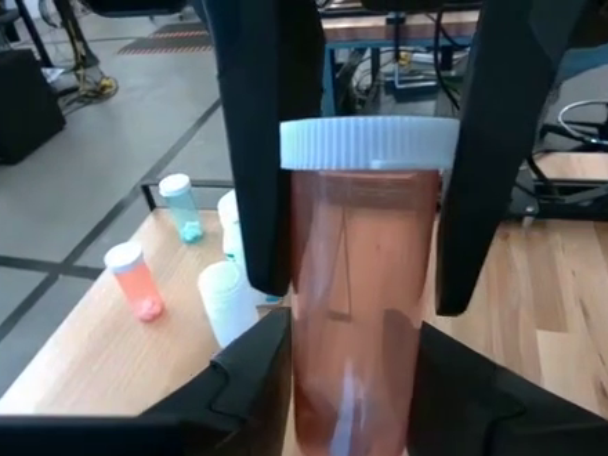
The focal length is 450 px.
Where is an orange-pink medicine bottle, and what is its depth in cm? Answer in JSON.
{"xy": [126, 263], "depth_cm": 31.8}
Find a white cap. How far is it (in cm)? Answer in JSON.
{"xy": [362, 143], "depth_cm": 6.8}
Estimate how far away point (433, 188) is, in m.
0.076
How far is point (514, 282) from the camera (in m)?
0.530
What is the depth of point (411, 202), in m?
0.073
